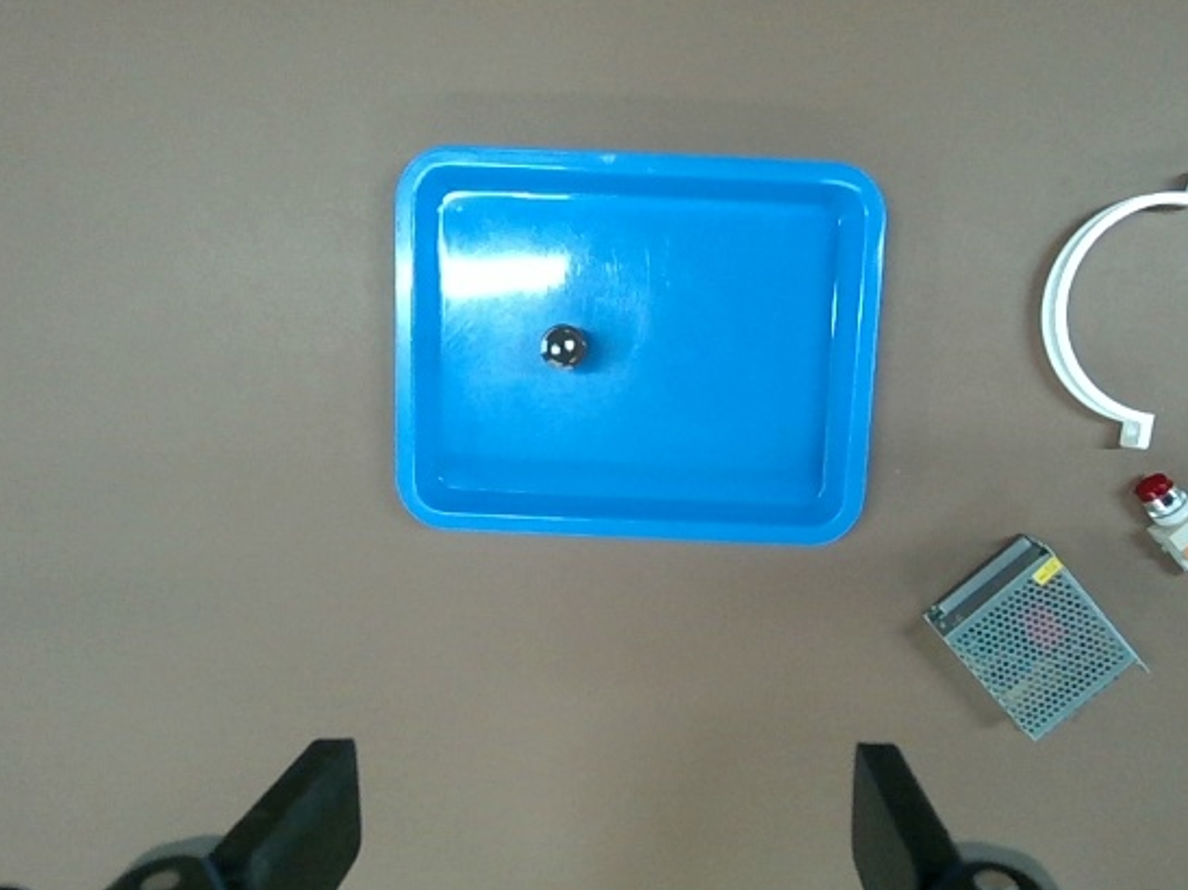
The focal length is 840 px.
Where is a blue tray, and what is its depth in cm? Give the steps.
Location: (717, 283)
Opposite edges: (397, 334), (874, 356)
Apparent size = √((874 − 397)² + (356 − 334)²) = 478 px
True size ≈ 33.2 cm
Depth = focal length × true size ÷ apparent size = 840 × 33.2 ÷ 478 = 58.3 cm
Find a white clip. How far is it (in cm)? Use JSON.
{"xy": [1136, 424], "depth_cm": 60.3}
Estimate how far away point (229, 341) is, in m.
0.609
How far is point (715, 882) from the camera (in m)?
0.683
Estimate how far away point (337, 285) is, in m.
0.603
